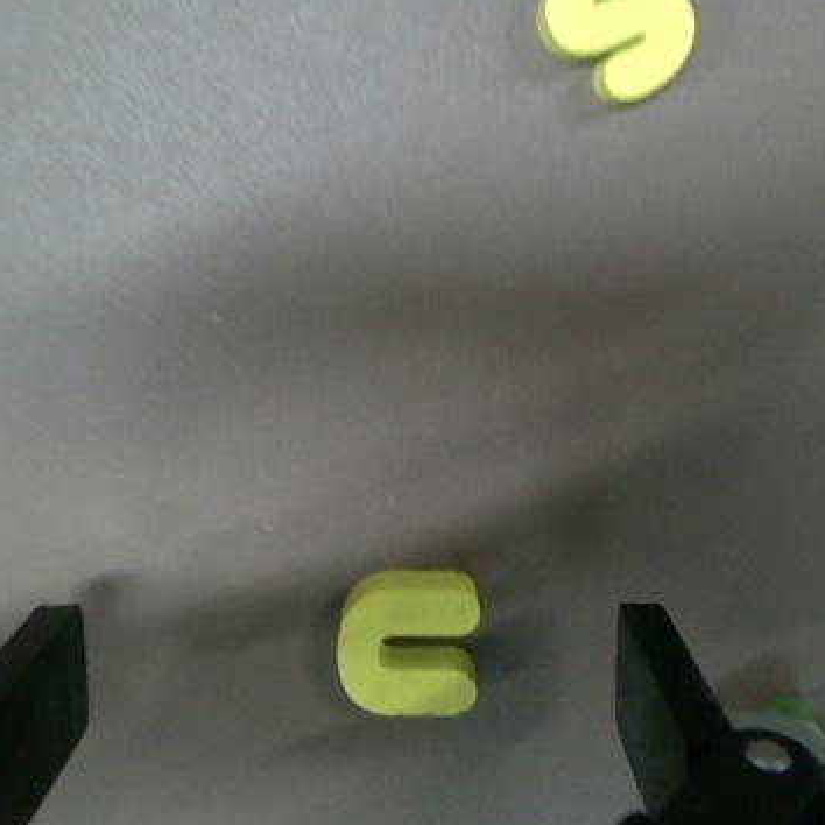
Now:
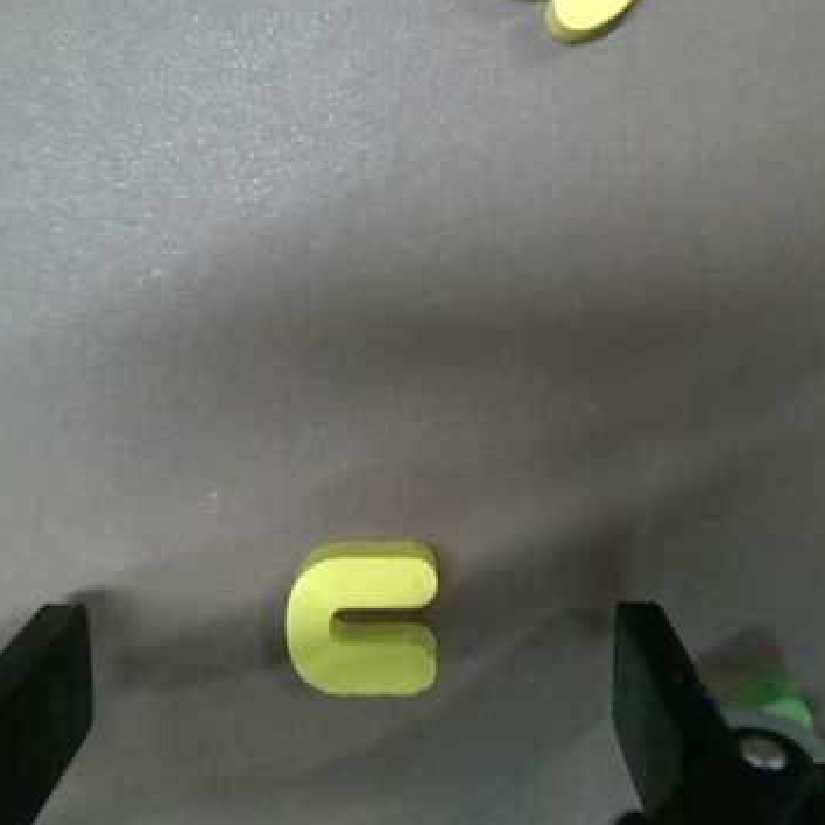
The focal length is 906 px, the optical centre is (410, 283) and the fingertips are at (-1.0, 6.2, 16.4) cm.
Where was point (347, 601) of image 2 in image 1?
[397, 630]
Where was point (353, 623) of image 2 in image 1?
[398, 648]
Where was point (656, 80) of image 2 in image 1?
[696, 143]
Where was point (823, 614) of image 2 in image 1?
out of view
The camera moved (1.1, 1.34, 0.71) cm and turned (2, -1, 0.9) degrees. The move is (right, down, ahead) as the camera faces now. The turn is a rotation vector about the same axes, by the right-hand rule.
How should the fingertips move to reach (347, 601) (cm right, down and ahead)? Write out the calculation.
In image 1: (397, 630)
Lens distortion: small
With the camera's turn undone = (397, 630) rotated by (-2, 1, -0.9) degrees = (419, 667)
Parallax in x = 419 - 347 = 72 px
Pixels from centre = 419 - 410 = 9 px
Depth = (focal length · move right - pixels from centre · move ahead) / parallax = (906 · 1.1 - 9 · 0.71) / 72 = (996.6 - 6.39) / 72 = 990.21 / 72 = 13.8 cm
Right of the camera = (x - centre x) · depth / focal length = (347 - 410) · 13.8 / 906 = -1.0 cm
Down from the camera = (y - centre y) · depth / focal length = (601 - 283) · 13.8 / 906 = 4.8 cm
Offset = (right, down, depth) - fingertips = (-1.0, 4.8, 13.8) - (-1.0, 6.2, 16.4) = (0.0, -1.4, -2.6) cm
Would closing now pinch that exact spot? maybe
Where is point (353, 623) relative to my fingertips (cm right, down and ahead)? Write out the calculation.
In image 1: (398, 648)
Lens distortion: small
With the camera's turn undone = (398, 648) rotated by (-2, 1, -0.9) degrees = (420, 685)
Parallax in x = 420 - 353 = 67 px
Pixels from centre = 420 - 410 = 10 px
Depth = (focal length · move right - pixels from centre · move ahead) / parallax = (906 · 1.1 - 10 · 0.71) / 67 = (996.6 - 7.1) / 67 = 989.5 / 67 = 14.8 cm
Right of the camera = (x - centre x) · depth / focal length = (353 - 410) · 14.8 / 906 = -0.9 cm
Down from the camera = (y - centre y) · depth / focal length = (623 - 283) · 14.8 / 906 = 5.6 cm
Offset = (right, down, depth) - fingertips = (-0.9, 5.6, 14.8) - (-1.0, 6.2, 16.4) = (0.1, -0.6, -1.6) cm
Would closing now pinch that exact spot? yes
